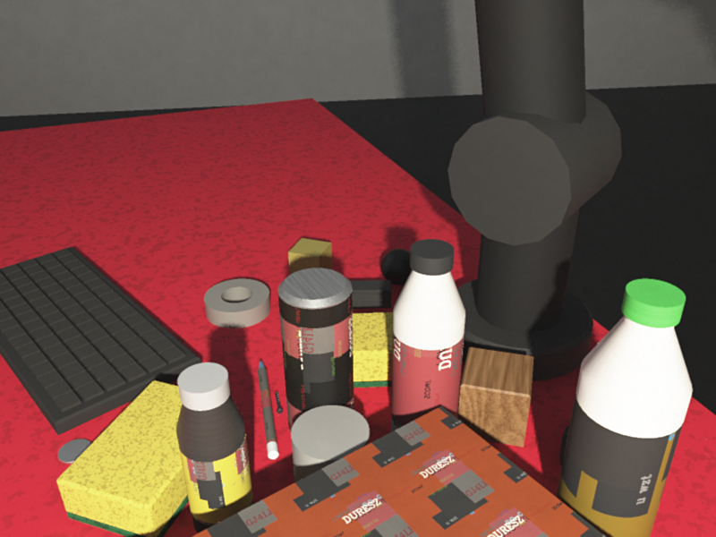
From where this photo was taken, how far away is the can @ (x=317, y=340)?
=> 46.9 cm.
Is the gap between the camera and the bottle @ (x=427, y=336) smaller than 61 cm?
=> Yes.
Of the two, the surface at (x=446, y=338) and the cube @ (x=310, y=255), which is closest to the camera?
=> The surface at (x=446, y=338).
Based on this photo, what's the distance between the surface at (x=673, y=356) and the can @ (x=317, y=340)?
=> 22.6 cm.
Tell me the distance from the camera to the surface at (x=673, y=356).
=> 36.2 cm.
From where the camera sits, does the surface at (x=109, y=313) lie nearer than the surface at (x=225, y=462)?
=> No.
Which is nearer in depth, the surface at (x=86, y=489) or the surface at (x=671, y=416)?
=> The surface at (x=671, y=416).
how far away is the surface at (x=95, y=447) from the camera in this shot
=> 47.2 cm.
